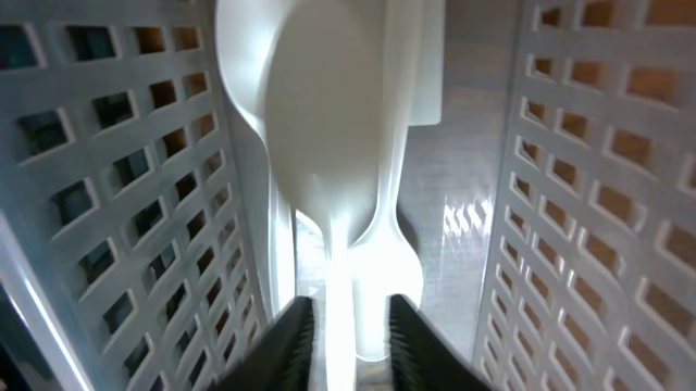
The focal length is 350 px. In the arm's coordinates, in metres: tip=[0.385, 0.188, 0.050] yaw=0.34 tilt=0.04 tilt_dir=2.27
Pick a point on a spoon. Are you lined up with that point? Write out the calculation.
Spoon: at (387, 272)
Going straight down, the gripper lands at: (347, 229)
Gap right in the picture ≈ 0.018 m
Gap up in the picture ≈ -0.021 m
Picture right, in the arm's axes = (cos(yaw), sin(yaw)) = (cos(0.34), sin(0.34)) = (0.943, 0.333)
Picture up, in the arm's axes = (-sin(yaw), cos(yaw)) = (-0.333, 0.943)
Move = gap right · picture right + gap up · picture up = 0.018 · (0.943, 0.333) + (-0.021) · (-0.333, 0.943) = (0.024, -0.014) m
New position = tip + move = (0.385, 0.188) + (0.024, -0.014) = (0.409, 0.174) m
Length of the move = √(0.024² + (-0.014)²) = 0.028 m
Lined up (within 0.02 m)? 0.028 ≥ 0.02, so no
